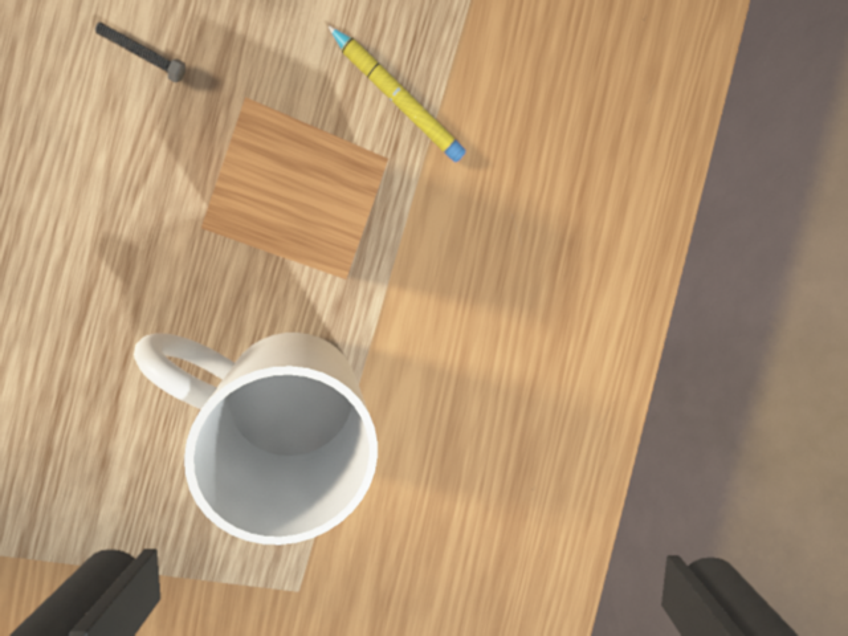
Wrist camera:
**Can you tell me the distance from the gripper's fingers to the pen at <398, 96>?**
23.2cm

**If the end effector should aim straight at the block at <294, 190>, what in-plane move is needed?**
Left: 5.0cm / up: 8.0cm

**Compute the lateral displacement of the surface at <396, 77> from the center of the fingertips.**
Left: 1.1cm

**If I'm looking through this camera, how far away is the block at <294, 190>?**
19.9cm

**How far in front of the end effector tip, along its axis, is the mug at <270, 433>?**
17.3cm

**Determine if the end effector, advanced 7cm along its pointing direction, would still be short of the bolt at <143, 52>.**
Yes

**Shift the hand to face the bolt at <143, 52>: how much over and up or down?**
Left: 12.8cm / up: 14.6cm

